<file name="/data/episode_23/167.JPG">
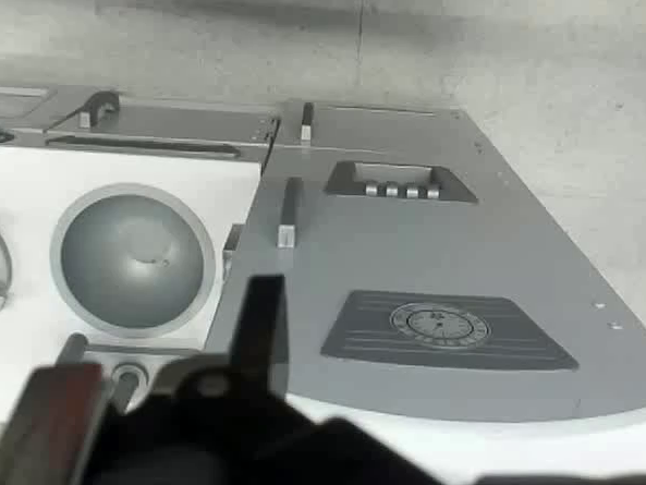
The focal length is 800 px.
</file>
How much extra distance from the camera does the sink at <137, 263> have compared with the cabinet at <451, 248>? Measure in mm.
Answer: 289 millimeters.
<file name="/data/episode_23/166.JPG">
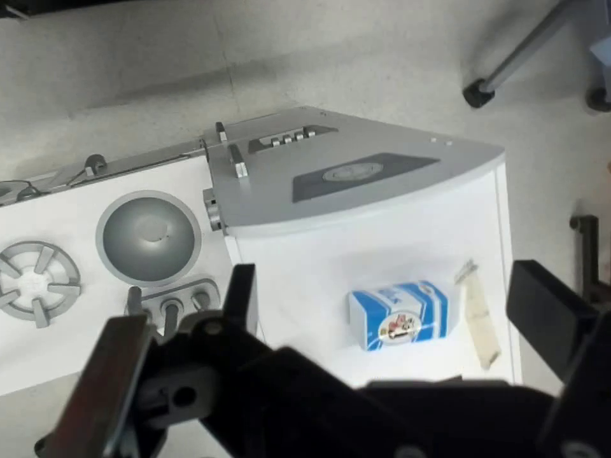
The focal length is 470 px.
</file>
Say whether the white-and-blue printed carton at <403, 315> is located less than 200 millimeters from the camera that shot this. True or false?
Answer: False.
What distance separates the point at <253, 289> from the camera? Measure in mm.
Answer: 140 millimeters.
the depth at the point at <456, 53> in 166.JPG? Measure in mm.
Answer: 1270 millimeters.
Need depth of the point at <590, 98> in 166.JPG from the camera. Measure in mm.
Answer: 1388 millimeters.
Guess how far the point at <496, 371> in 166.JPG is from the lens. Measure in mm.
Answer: 479 millimeters.
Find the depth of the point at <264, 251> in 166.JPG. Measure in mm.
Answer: 395 millimeters.
